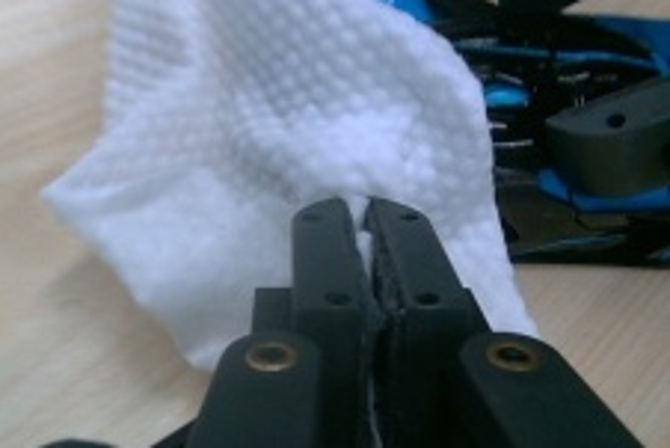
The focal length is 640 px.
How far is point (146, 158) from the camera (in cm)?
9.8
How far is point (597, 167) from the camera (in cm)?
11.7
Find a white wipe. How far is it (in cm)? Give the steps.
Position in the image: (289, 126)
Edges: (78, 160), (484, 115)
Apparent size = sqrt((484 - 78)**2 + (160 - 115)**2) = 408 px
Physical size ~ 6.3 cm
Depth = focal length * physical size / apparent size = 640 * 6.3 / 408 = 9.9 cm
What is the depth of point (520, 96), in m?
0.129
